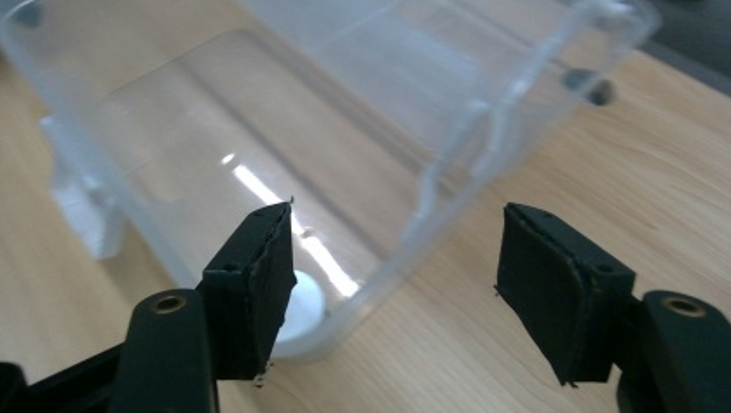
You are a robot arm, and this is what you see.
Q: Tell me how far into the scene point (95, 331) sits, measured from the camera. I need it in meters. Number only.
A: 0.244
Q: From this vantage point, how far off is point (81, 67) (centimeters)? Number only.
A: 35.8
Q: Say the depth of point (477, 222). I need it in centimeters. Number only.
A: 28.9
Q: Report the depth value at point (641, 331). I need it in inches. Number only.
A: 2.6
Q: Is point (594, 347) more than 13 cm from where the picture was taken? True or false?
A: false
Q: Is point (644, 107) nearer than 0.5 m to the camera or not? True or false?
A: true
